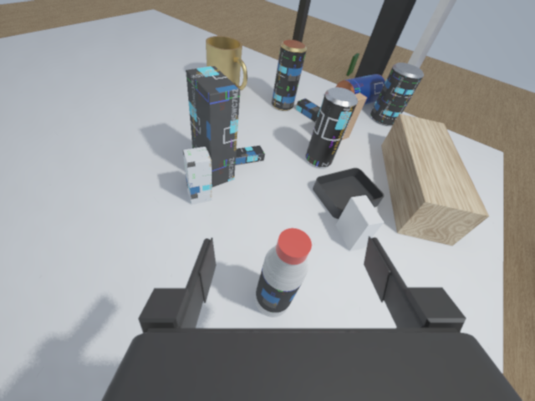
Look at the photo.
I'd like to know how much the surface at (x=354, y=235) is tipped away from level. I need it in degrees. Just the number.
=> 90
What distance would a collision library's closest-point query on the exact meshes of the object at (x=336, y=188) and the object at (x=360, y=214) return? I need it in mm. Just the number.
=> 10
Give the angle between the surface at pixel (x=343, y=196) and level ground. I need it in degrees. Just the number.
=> 0
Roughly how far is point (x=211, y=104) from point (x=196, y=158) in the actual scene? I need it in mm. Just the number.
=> 72
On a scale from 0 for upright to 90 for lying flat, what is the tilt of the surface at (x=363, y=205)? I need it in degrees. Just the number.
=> 89
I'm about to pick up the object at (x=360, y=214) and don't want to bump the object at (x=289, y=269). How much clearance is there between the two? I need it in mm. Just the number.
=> 115
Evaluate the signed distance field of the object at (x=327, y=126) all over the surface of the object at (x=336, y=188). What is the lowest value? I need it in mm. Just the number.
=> 31
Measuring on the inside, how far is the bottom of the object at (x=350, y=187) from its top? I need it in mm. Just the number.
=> 20
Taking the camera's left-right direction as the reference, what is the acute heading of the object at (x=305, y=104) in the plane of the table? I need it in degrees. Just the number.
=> 47
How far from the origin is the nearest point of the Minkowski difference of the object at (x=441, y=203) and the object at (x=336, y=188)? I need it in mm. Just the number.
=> 24
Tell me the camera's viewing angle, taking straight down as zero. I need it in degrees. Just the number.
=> 42
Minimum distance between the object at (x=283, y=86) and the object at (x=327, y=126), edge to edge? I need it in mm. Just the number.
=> 142
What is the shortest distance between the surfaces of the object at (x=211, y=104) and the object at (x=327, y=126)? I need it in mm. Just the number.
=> 146
